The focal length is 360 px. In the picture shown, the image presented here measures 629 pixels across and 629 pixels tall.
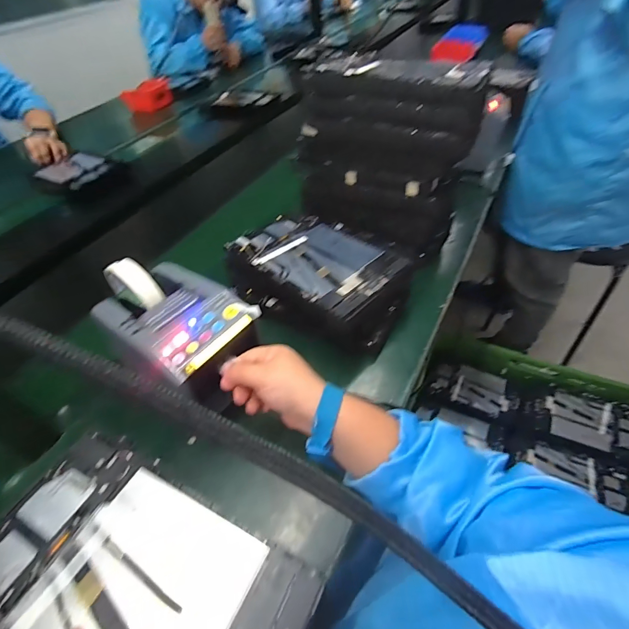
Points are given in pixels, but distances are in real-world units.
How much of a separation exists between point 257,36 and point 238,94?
2.045 ft

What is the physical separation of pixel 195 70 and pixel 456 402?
1.635 metres

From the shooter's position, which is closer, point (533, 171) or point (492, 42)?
point (533, 171)

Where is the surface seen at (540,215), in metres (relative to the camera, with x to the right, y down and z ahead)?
(0.532, -0.232, 0.860)

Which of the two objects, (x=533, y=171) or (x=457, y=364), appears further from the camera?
(x=457, y=364)

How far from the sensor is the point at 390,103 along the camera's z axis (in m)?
0.475

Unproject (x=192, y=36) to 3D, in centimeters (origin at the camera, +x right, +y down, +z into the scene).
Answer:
(-49.3, -113.0, 148.0)

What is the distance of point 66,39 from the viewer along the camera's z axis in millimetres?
1203

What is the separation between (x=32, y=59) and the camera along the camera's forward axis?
111.7cm

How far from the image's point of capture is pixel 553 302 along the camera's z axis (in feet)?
3.263

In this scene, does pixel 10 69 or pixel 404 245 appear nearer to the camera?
pixel 404 245

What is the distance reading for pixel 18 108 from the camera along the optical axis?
1.136m

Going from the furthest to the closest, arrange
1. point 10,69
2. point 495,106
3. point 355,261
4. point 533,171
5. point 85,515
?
point 10,69 > point 533,171 > point 495,106 > point 355,261 > point 85,515

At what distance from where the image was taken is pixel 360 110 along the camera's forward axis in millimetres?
500

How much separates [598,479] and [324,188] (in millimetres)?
928

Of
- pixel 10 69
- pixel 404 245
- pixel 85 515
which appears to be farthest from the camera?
pixel 10 69

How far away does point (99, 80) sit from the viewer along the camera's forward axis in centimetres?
128.8

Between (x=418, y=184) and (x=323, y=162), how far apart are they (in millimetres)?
158

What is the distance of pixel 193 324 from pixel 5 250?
3.186ft

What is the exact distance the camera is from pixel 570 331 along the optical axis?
119.9cm

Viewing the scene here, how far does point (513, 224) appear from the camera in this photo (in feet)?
3.019

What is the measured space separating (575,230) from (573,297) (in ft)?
1.384

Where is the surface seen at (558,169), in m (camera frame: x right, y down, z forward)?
(0.488, -0.289, 0.729)
